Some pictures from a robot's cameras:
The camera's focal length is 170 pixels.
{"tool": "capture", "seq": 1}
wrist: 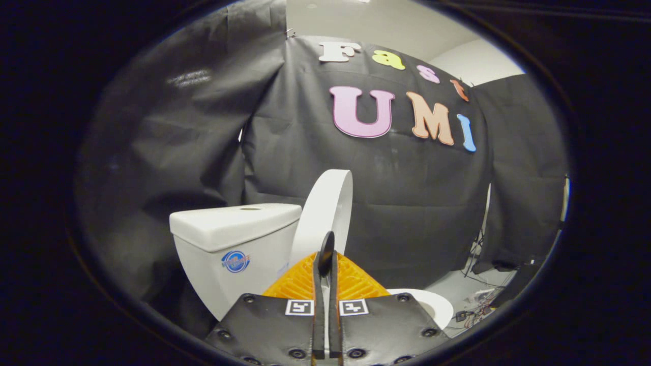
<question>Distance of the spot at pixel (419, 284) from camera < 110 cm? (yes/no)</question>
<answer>Yes.</answer>
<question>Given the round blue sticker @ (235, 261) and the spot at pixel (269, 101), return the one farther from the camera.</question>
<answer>spot at pixel (269, 101)</answer>
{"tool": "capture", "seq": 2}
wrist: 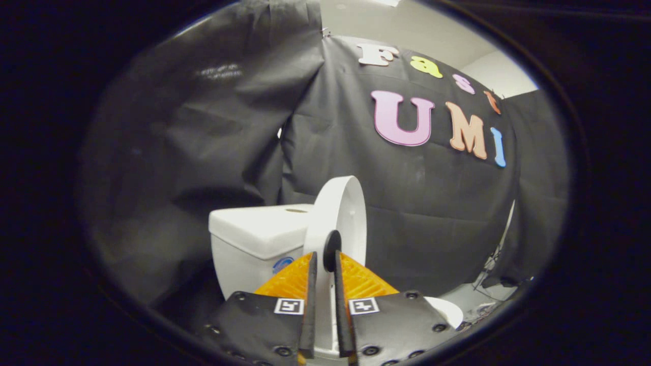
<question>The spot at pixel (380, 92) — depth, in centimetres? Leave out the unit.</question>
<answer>62.6</answer>
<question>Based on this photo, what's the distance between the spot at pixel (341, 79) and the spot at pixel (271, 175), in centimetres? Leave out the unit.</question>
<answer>64.6</answer>
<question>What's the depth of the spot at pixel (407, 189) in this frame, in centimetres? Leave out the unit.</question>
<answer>59.8</answer>
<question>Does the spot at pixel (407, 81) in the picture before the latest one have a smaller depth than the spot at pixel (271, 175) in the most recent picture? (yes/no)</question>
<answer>No.</answer>
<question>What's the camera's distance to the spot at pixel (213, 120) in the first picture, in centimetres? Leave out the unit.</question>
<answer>36.8</answer>
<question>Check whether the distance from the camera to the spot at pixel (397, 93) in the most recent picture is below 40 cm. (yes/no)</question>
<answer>No.</answer>
